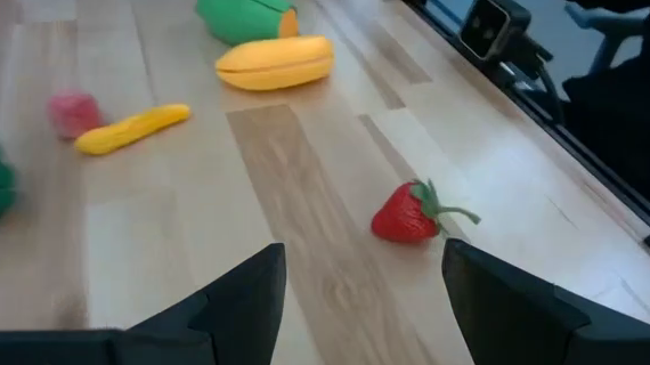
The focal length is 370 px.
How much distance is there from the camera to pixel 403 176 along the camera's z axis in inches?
9.35

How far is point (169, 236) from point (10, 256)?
0.069 m

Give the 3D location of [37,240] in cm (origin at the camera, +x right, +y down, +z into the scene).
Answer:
(-13.9, 2.8, 17.6)

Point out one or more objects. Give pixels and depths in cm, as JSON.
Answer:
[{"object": "red strawberry", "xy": [408, 216], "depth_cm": 18.8}]

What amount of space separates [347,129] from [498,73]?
0.171 m

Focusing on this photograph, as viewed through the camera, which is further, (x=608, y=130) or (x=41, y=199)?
(x=608, y=130)

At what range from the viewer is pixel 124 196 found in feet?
0.653

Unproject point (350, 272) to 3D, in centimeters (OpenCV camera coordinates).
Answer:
(1.3, 4.6, 18.8)

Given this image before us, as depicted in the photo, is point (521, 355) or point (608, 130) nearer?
point (521, 355)

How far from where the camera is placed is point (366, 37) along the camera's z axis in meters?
0.353

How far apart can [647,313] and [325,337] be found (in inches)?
7.02

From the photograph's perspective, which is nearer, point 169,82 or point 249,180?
point 249,180

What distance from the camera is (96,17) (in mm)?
311

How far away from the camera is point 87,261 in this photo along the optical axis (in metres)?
0.173

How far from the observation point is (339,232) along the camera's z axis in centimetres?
20.3

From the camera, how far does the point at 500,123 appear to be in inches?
11.35

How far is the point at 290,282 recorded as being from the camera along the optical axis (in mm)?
180

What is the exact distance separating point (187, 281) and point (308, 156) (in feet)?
0.343
